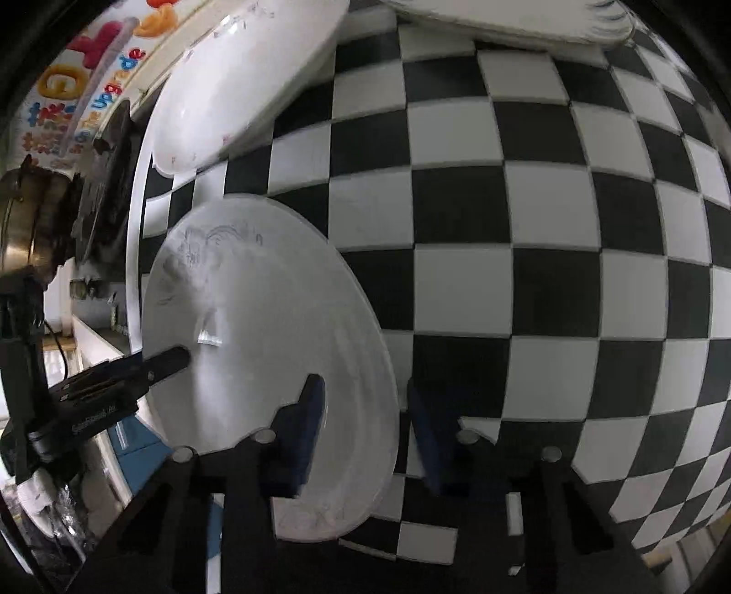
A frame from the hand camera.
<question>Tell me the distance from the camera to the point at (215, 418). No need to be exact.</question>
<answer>About 18 centimeters.</answer>
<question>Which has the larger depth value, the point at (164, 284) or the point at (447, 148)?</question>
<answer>The point at (164, 284).</answer>
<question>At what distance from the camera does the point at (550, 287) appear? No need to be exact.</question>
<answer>About 10 centimeters.</answer>
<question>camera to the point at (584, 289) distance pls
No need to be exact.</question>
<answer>About 10 centimeters.</answer>
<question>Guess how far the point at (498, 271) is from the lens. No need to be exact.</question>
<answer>About 11 centimeters.</answer>
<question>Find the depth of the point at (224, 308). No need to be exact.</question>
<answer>About 17 centimeters.</answer>
